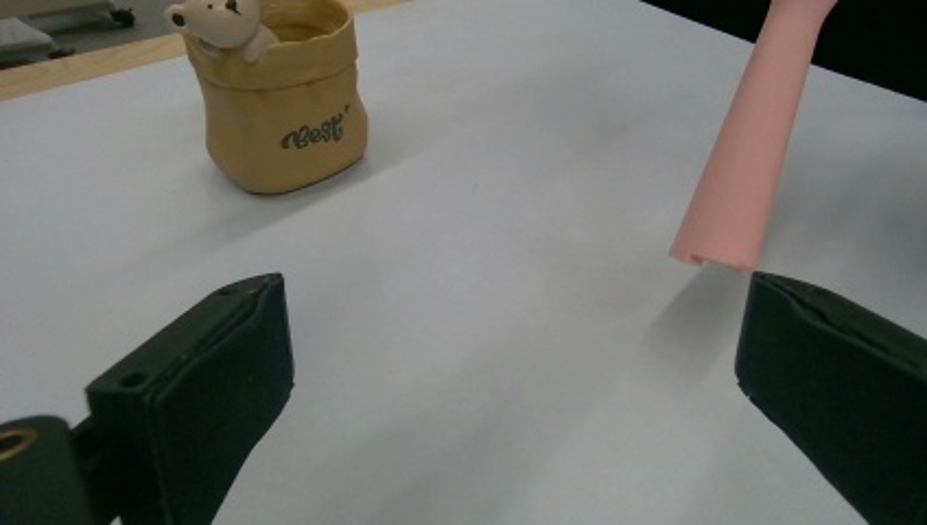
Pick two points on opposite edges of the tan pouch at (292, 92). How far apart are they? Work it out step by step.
Physical span: about 7.3 cm
Endpoints: (206, 110), (356, 79)
Apparent span = sqrt((356 - 206)^2 + (110 - 79)^2) = 153 px
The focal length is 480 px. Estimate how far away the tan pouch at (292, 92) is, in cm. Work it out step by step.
Distance from the camera = focal length * physical span / apparent span = 480 * 7.3 / 153 = 22.9 cm
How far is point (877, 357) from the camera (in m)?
0.065
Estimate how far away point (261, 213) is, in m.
0.244
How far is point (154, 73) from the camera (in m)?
0.333
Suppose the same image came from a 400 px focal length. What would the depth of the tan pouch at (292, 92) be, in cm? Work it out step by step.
Distance from the camera = focal length * physical span / apparent span = 400 * 7.3 / 153 = 19.1 cm
